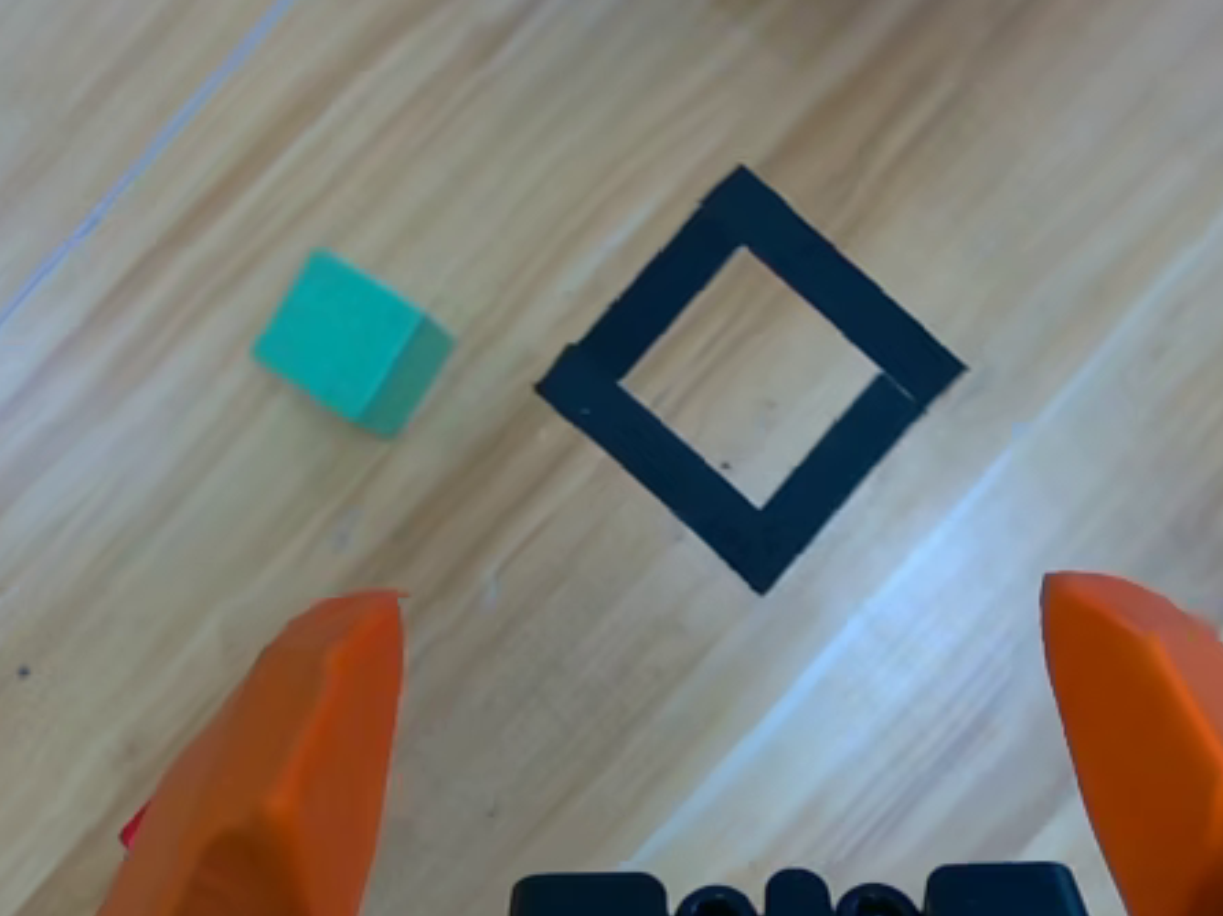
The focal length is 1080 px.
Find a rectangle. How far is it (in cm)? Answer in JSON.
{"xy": [851, 275], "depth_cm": 35.8}
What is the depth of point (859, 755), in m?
0.355
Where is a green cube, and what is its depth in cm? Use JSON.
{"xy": [352, 341], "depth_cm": 32.3}
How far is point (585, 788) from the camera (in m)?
0.358
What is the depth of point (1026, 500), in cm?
35.4
